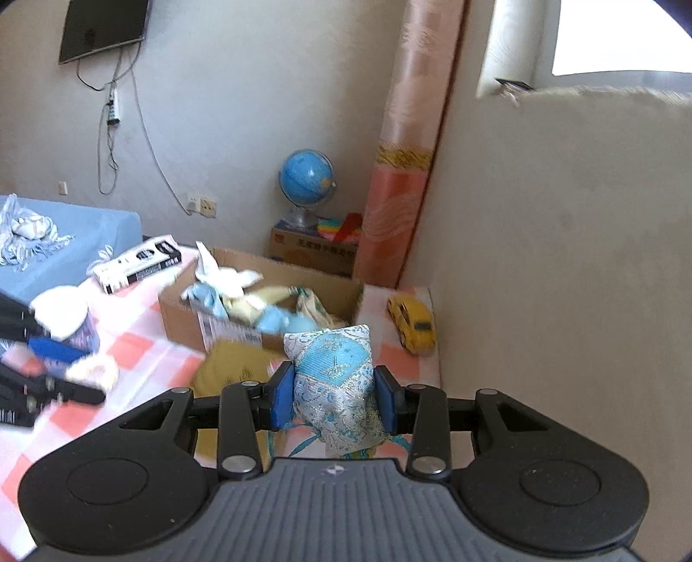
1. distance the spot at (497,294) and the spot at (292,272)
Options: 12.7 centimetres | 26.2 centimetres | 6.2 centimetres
26.2 centimetres
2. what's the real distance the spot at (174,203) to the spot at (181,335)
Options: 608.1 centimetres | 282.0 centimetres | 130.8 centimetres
130.8 centimetres
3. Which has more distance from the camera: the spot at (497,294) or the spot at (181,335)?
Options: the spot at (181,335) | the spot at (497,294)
the spot at (181,335)
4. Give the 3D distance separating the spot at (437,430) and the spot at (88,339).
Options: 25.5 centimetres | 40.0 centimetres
40.0 centimetres
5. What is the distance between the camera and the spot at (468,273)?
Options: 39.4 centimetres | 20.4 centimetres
39.4 centimetres
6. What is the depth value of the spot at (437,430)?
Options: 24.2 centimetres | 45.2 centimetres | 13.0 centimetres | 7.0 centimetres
7.0 centimetres
